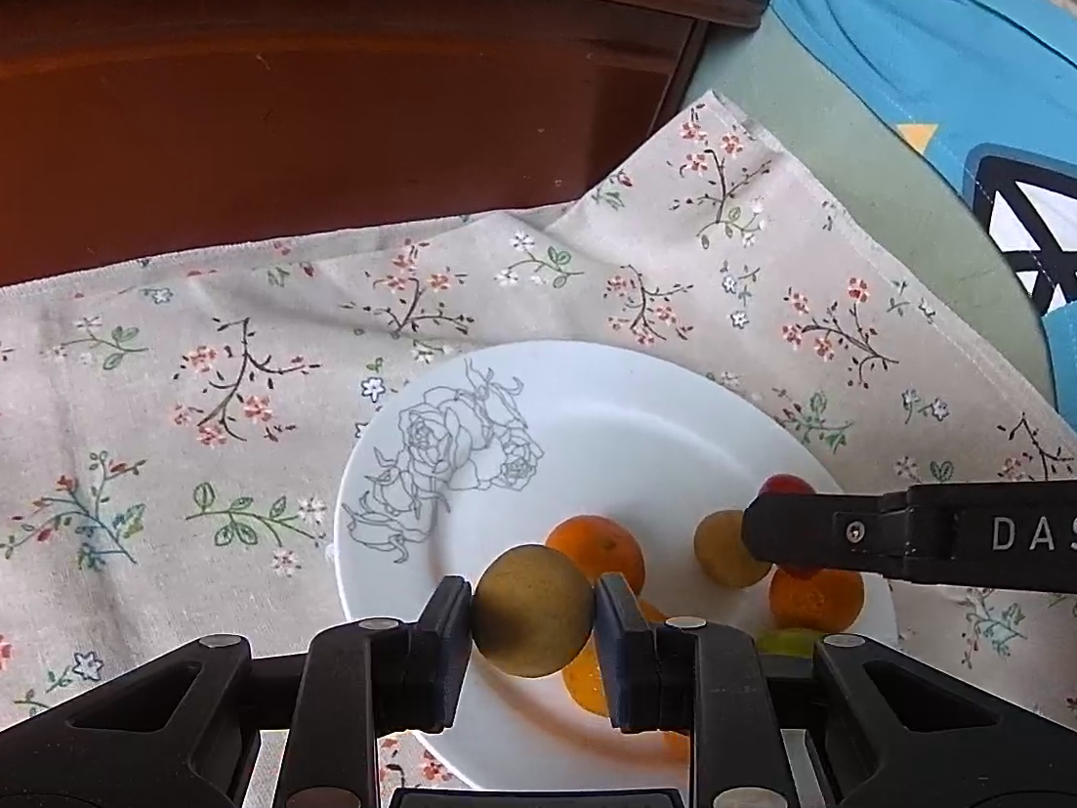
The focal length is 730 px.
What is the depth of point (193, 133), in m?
0.24
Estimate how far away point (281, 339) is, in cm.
26.5
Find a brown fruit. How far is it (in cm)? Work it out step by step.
Pixel: (534, 604)
Endpoints: (486, 658), (576, 567)
Apparent size = sqrt((576 - 486)^2 + (658 - 567)^2) = 128 px
True size ≈ 2.6 cm
Depth = focal length * true size / apparent size = 730 * 2.6 / 128 = 14.8 cm
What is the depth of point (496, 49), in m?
0.28
